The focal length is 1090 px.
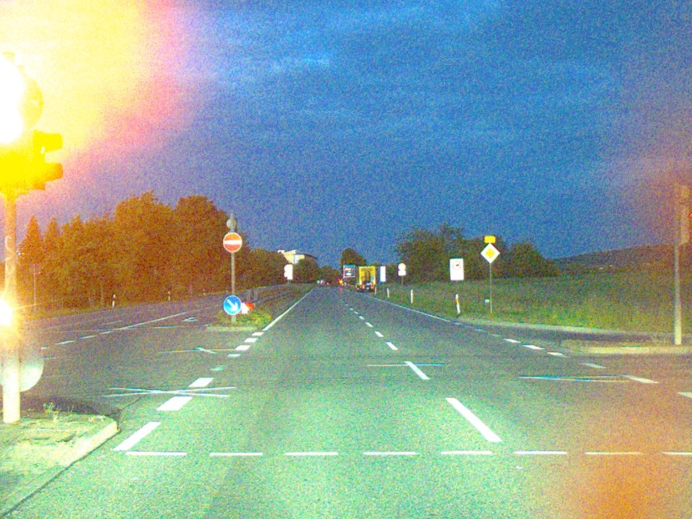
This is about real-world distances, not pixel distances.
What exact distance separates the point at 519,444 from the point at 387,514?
340 centimetres

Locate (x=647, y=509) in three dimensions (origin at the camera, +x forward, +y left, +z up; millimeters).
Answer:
(7394, -2055, -1627)

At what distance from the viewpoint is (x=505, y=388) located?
16.0 meters

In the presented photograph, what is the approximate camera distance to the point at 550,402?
46.7 ft

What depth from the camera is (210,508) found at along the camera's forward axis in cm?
727

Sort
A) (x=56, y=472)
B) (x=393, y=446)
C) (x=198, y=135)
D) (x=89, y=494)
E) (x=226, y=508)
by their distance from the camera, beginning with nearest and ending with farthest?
1. (x=226, y=508)
2. (x=89, y=494)
3. (x=56, y=472)
4. (x=393, y=446)
5. (x=198, y=135)

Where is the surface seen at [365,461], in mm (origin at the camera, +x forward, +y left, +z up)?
(9334, -167, -1661)

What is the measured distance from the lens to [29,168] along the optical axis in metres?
10.6

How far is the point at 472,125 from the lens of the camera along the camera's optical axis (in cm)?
4587

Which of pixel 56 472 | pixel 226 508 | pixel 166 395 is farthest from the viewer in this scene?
pixel 166 395

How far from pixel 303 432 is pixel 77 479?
3.15 metres

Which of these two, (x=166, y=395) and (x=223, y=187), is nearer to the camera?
(x=166, y=395)

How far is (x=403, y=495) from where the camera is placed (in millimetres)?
7880

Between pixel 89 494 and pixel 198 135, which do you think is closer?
pixel 89 494

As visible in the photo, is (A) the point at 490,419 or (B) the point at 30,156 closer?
(B) the point at 30,156

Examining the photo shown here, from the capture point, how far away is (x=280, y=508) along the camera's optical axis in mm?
7521

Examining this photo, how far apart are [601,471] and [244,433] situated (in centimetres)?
381

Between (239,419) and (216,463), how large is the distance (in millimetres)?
3115

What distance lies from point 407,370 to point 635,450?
9360 millimetres

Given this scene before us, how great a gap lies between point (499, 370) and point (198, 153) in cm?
1761

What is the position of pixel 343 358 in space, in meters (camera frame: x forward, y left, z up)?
(22.22, 0.06, -1.94)

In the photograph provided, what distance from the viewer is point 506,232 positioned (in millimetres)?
45960

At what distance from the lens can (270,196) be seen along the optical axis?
115ft
